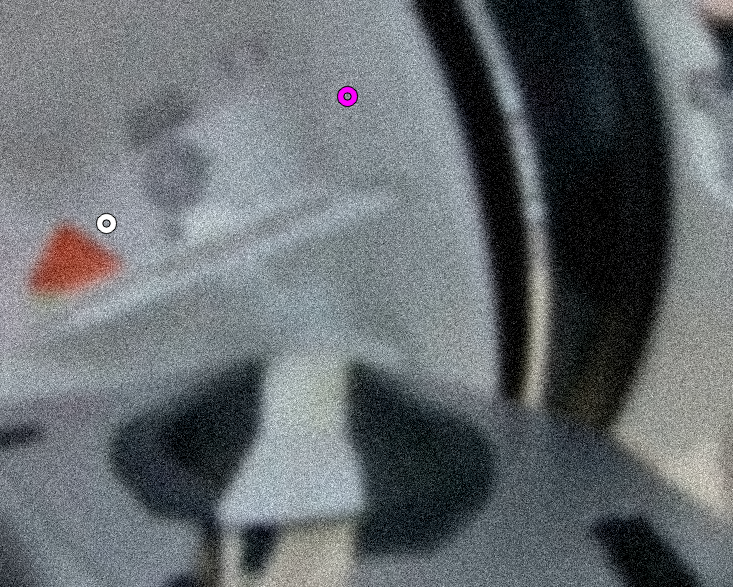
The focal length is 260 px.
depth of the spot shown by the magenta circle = 12 cm
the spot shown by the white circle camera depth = 21 cm
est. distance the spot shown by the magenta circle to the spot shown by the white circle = 33 cm
